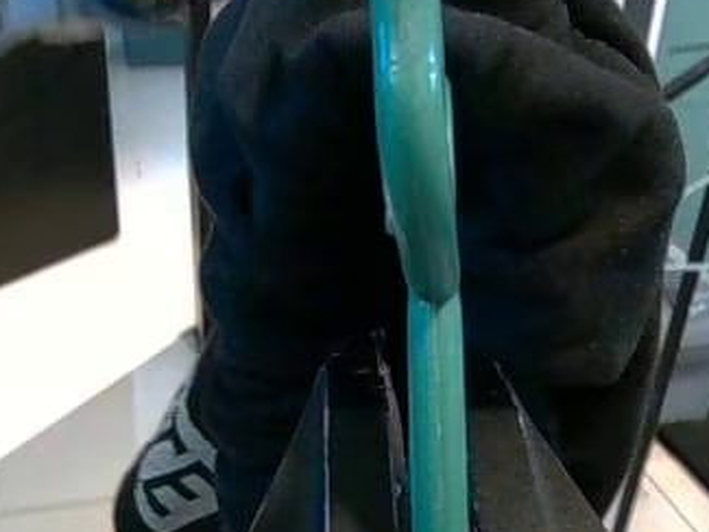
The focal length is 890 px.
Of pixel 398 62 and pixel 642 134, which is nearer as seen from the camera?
pixel 398 62

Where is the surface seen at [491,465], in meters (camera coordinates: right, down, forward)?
(0.012, 0.017, 0.077)

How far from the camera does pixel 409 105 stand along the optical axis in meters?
0.072

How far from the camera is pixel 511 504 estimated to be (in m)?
0.074

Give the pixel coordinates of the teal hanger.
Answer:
[406,164]

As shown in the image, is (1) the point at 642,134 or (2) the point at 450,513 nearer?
(2) the point at 450,513

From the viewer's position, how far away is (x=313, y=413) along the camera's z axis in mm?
83

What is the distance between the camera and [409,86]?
0.071 meters

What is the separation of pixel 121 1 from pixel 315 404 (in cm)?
30.4

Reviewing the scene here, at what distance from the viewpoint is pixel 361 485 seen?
0.247 ft

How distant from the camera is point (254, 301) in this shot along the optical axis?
0.120m

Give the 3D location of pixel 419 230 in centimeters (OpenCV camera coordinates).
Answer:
(0.5, -0.3, 7.4)

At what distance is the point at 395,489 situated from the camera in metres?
0.076

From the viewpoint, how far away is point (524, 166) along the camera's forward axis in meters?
0.096

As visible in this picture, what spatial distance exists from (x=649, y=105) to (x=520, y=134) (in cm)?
1.5

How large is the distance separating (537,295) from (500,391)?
2.7 centimetres

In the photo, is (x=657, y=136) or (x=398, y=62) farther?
(x=657, y=136)

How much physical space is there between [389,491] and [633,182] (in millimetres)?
50
